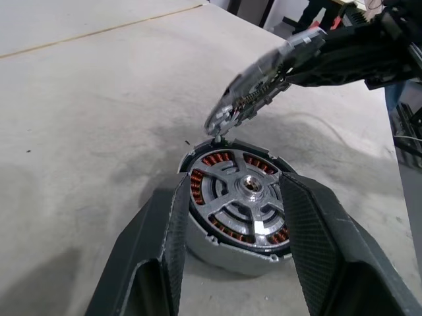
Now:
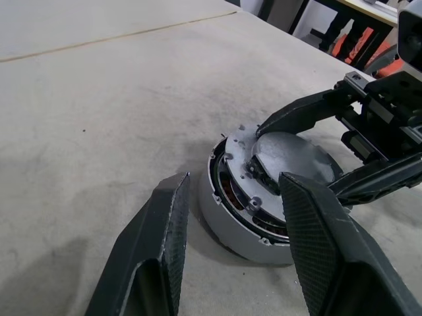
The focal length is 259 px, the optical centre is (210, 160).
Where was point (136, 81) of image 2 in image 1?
[90, 89]
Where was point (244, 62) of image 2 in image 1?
[210, 59]
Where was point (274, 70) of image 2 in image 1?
[242, 66]
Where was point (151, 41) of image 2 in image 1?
[108, 42]
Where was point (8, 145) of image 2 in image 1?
out of view
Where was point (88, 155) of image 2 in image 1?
[33, 180]
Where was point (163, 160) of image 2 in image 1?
[120, 177]
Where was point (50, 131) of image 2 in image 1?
out of view
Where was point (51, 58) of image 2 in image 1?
out of view
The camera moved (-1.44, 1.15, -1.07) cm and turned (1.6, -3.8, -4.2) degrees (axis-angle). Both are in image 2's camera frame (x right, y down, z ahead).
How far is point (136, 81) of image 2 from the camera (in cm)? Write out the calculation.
Same point in image 1: (90, 89)
Lens distortion: small
Without the rotation = (90, 89) rotated by (-1.6, 3.8, 4.2) degrees = (116, 91)
Disparity in x = 116 - 136 = -20 px
Pixels from centre = 116 - 210 = -94 px
Depth = (focal length * move right - pixels from centre * move ahead) / disparity = (259 * (-1.44) - (-94) * (-1.07)) / (-20) = (-372.96 - 100.58) / (-20) = -473.54 / (-20) = 23.7 cm
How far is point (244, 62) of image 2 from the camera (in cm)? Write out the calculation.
Same point in image 1: (210, 59)
Lens distortion: small
Without the rotation = (210, 59) rotated by (-1.6, 3.8, 4.2) degrees = (234, 68)
Disparity in x = 234 - 244 = -10 px
Pixels from centre = 234 - 210 = 24 px
Depth = (focal length * move right - pixels from centre * move ahead) / disparity = (259 * (-1.44) - 24 * (-1.07)) / (-10) = (-372.96 - (-25.68)) / (-10) = -347.28 / (-10) = 34.7 cm
